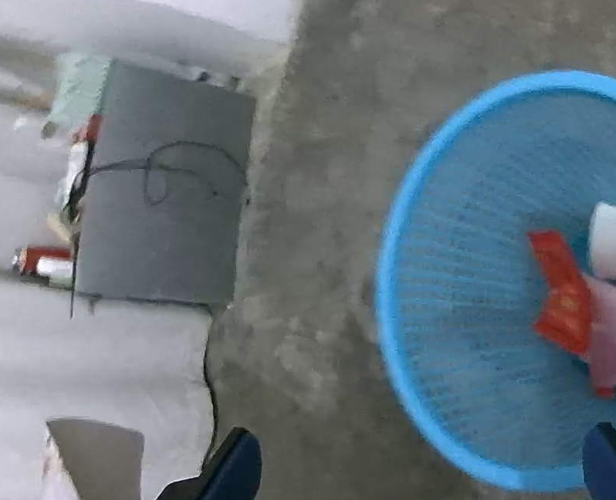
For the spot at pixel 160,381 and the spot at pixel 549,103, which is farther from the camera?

spot at pixel 160,381

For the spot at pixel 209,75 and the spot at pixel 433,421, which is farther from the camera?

spot at pixel 209,75

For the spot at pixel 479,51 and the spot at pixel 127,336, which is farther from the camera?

spot at pixel 127,336

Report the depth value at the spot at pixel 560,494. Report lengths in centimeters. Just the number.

40.8

